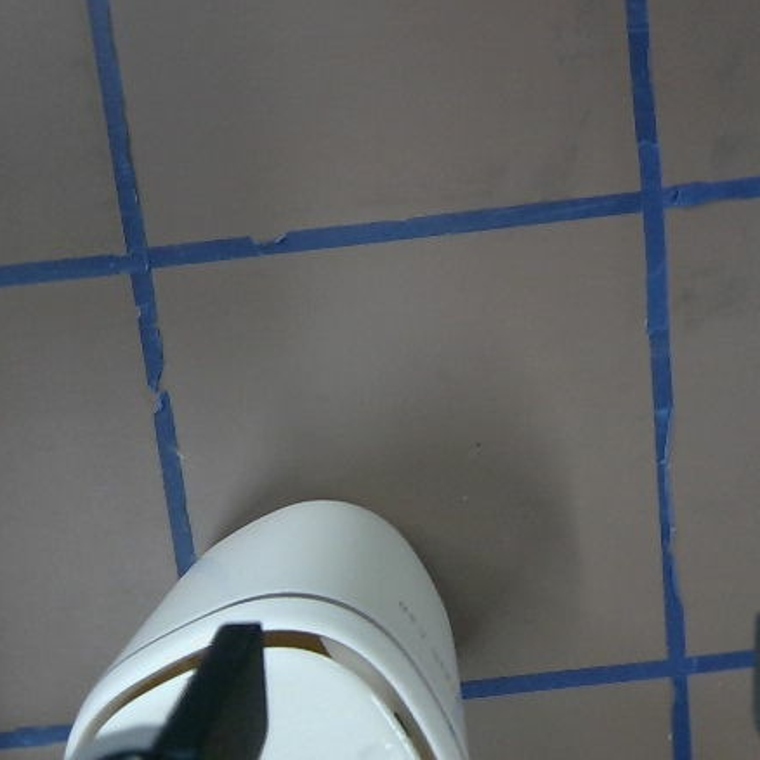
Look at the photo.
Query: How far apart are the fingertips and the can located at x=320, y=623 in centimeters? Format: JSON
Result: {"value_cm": 12.0}
